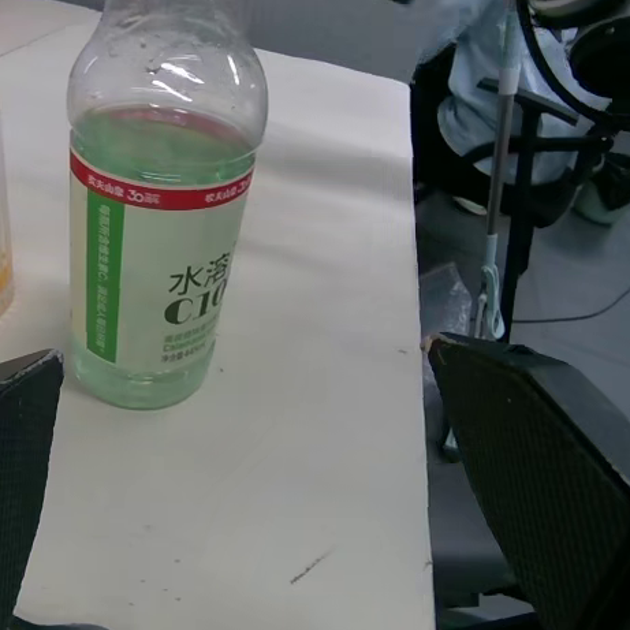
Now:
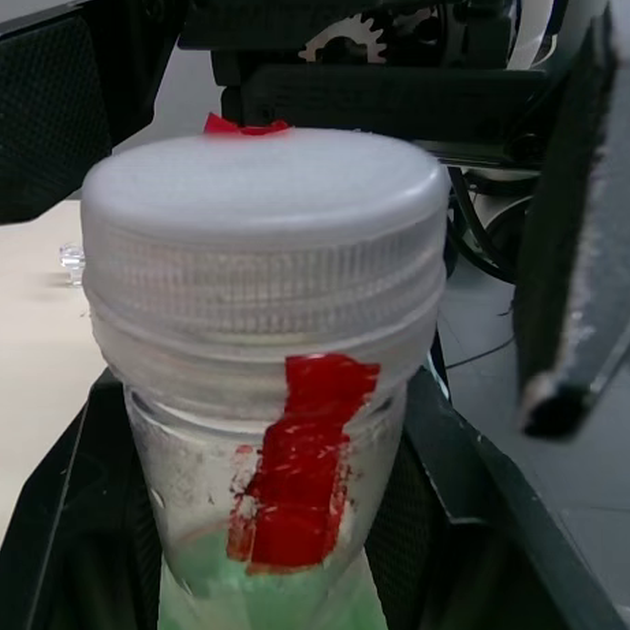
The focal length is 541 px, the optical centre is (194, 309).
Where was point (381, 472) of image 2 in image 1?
out of view
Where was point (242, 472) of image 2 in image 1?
out of view
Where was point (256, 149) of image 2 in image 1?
out of view
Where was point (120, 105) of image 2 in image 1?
out of view
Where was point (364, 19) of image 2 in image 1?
out of view
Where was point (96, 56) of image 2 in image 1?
out of view
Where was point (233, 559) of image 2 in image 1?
out of view
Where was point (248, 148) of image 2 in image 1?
out of view
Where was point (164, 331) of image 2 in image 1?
out of view
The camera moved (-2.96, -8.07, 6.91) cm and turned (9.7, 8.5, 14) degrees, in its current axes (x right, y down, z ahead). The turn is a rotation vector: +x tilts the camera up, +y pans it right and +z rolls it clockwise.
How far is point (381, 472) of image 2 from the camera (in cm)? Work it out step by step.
In image 1: out of view, so can't triangulate
Depth by eye ≈ 6.0 cm
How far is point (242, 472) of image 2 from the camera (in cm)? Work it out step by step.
In image 1: out of view, so can't triangulate
Depth by eye ≈ 5.6 cm
